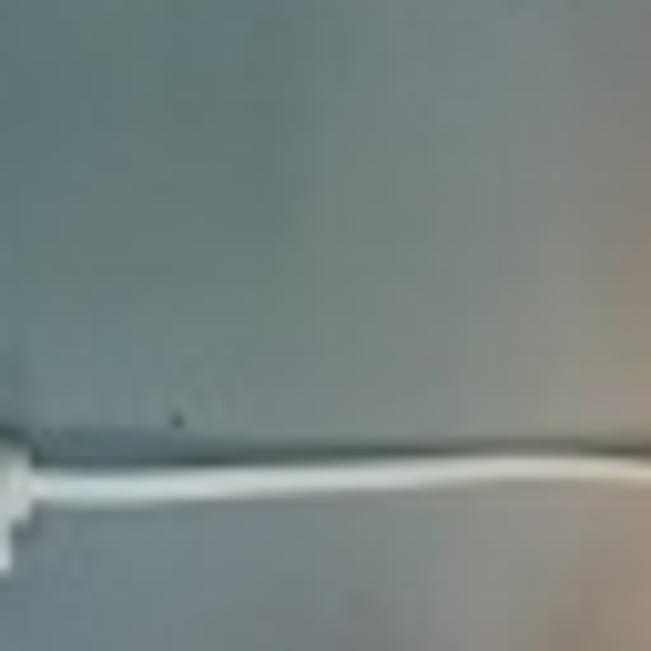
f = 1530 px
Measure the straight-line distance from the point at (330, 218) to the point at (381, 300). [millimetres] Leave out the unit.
21
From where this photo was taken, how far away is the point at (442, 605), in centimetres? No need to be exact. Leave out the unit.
36
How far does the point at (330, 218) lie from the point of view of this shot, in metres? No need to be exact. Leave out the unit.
0.33
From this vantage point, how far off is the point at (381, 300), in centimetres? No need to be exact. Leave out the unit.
33
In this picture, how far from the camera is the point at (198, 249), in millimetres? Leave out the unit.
329
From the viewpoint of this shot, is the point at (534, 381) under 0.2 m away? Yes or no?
no
